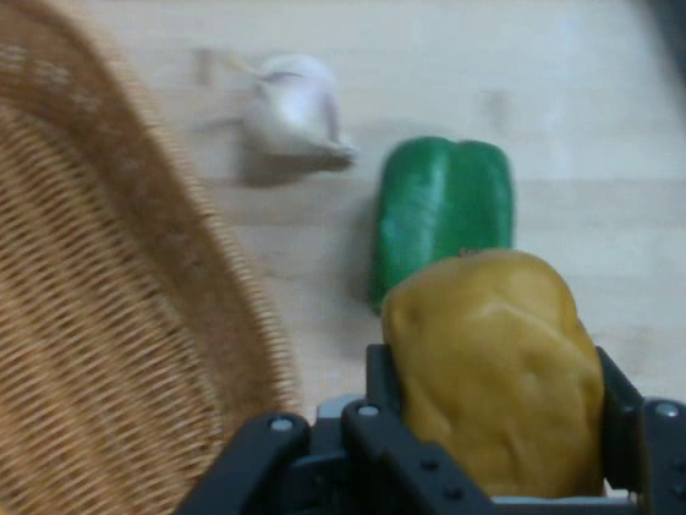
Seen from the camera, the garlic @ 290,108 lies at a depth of 0.334 m.
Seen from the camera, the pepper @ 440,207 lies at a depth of 0.311 m.
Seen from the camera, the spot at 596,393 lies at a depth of 0.150 m.
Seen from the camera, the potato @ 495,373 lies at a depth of 0.150 m.
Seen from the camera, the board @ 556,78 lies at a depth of 0.373 m.
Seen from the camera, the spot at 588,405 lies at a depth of 0.149 m.
